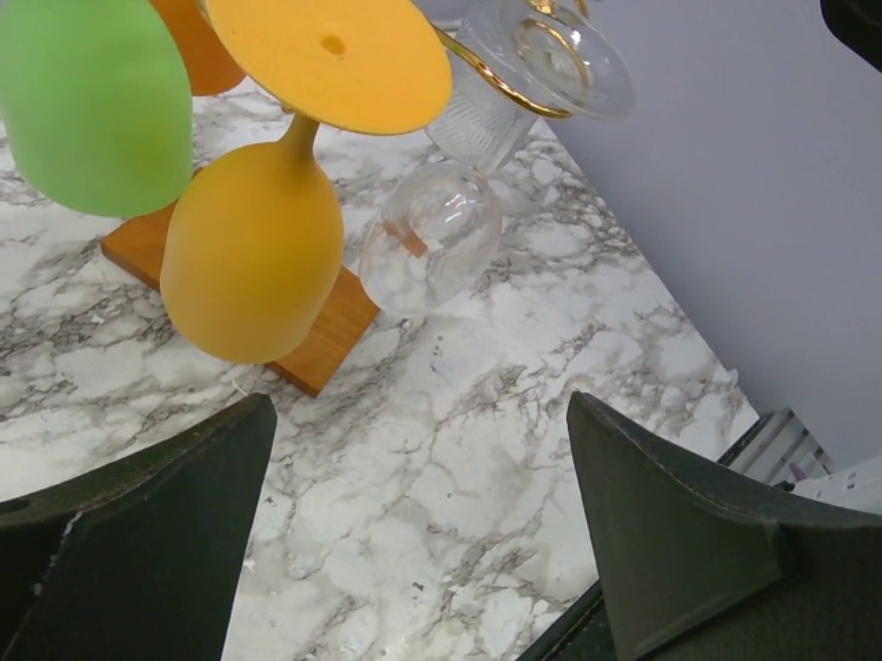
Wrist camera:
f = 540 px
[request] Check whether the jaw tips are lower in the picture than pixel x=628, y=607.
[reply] no
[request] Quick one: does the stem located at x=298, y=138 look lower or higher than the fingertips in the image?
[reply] higher
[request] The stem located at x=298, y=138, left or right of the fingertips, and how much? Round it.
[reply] left by 5 cm
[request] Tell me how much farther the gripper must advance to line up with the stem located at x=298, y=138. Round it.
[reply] 10 cm
